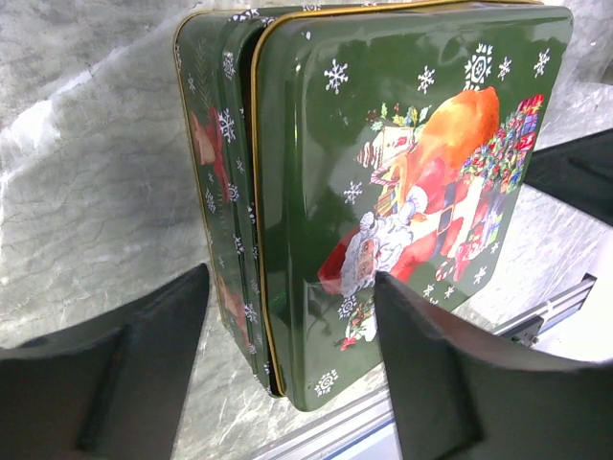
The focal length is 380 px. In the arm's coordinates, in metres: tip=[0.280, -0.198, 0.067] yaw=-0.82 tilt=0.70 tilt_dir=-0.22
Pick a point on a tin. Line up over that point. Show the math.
Tin: at (383, 144)
Spot straight below the gripper: (290, 277)
Gap right in the image ≈ 0.031 m
Gap up in the image ≈ 0.052 m
Image right, in the arm's axes = (cos(yaw), sin(yaw)) = (cos(-0.82), sin(-0.82)) = (0.682, -0.731)
Image up, in the arm's axes = (-sin(yaw), cos(yaw)) = (0.731, 0.682)
Move = gap right × image right + gap up × image up = 0.031 × (0.682, -0.731) + 0.052 × (0.731, 0.682) = (0.059, 0.013) m
New position = tip + move = (0.280, -0.198) + (0.059, 0.013) = (0.339, -0.185) m
Distance to move = √(0.059² + 0.013²) = 0.060 m
Lined up before the move (within 0.02 m)? 0.060 ≥ 0.02, so no
